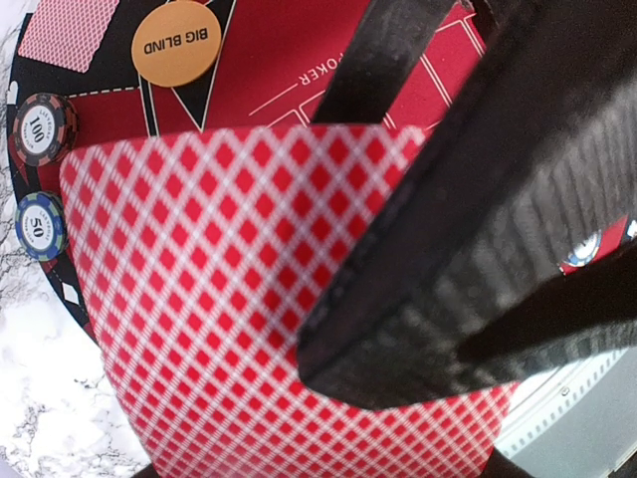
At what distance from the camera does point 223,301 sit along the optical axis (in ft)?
0.127

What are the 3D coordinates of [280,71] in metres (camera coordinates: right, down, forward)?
(-0.023, -0.088, 0.153)

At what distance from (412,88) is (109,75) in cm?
16.5

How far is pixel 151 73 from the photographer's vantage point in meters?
0.141

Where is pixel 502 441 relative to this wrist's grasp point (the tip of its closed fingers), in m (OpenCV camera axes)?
(0.176, 0.142, 0.172)

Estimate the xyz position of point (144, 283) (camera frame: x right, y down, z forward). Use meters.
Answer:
(-0.023, 0.005, 0.038)

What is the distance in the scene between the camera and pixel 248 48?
0.148 metres

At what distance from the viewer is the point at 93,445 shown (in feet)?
0.691

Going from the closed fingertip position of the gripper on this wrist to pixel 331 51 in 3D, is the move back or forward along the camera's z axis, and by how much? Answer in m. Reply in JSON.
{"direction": "forward", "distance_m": 0.060}

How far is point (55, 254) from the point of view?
15.0 cm

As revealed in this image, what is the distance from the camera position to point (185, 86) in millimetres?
149

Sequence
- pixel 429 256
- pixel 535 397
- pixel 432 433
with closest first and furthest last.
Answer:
pixel 429 256 < pixel 432 433 < pixel 535 397

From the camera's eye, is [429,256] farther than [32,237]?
No

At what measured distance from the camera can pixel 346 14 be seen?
148 mm

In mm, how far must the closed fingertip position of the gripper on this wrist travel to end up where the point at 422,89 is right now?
163

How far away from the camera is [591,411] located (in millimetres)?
281

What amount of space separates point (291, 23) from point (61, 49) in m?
0.136

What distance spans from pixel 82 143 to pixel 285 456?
18.8 cm

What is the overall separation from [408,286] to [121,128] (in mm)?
183

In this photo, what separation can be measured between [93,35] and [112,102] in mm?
45

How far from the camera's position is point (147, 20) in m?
0.132

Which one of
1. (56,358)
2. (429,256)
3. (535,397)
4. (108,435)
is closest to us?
(429,256)

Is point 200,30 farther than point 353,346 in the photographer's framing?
Yes

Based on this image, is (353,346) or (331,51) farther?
(331,51)

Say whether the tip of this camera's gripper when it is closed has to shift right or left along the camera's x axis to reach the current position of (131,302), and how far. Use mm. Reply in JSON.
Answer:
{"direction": "left", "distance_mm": 26}

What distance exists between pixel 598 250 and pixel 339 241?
0.906 ft

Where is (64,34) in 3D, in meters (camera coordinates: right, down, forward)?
(-0.151, -0.122, 0.127)
